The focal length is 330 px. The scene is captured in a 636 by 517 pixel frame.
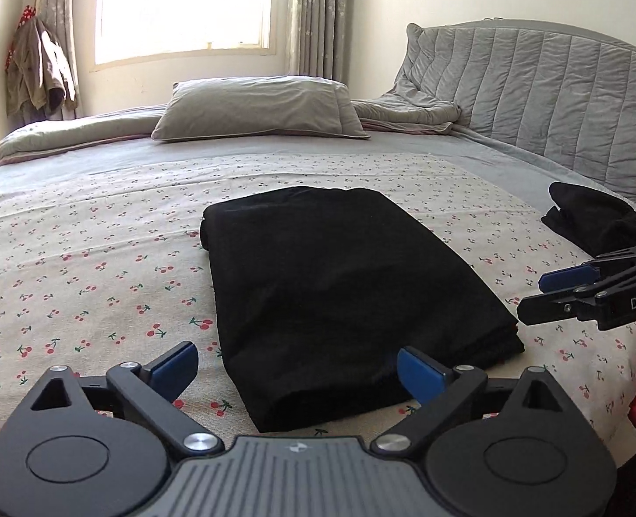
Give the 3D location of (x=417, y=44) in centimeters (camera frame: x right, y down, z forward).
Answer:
(56.5, -117.6, 146.3)

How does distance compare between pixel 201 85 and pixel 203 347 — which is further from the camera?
pixel 201 85

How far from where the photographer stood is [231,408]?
0.168m

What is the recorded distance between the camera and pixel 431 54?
1.392 m

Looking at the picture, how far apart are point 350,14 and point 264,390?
2782 millimetres

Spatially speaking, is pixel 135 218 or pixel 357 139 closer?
pixel 135 218

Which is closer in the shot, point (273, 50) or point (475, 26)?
point (475, 26)

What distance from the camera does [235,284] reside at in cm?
23.0

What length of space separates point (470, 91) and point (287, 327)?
1.432m

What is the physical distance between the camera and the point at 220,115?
866mm

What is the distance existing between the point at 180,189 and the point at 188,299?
0.293 m

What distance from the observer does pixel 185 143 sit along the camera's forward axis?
77.1 cm

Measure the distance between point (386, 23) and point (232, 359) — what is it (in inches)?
93.12

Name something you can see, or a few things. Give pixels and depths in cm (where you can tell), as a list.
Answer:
- sheet [90,253]: 29.9 cm
- folded pants [344,297]: 23.1 cm
- pillow [260,108]: 90.1 cm
- quilt [76,135]: 84.5 cm
- bed [418,148]

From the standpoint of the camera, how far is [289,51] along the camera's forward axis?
2123mm

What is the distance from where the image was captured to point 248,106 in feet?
2.934

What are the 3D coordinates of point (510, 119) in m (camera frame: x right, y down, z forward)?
(0.747, -0.538, 1.019)

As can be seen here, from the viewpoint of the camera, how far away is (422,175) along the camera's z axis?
2.038 ft
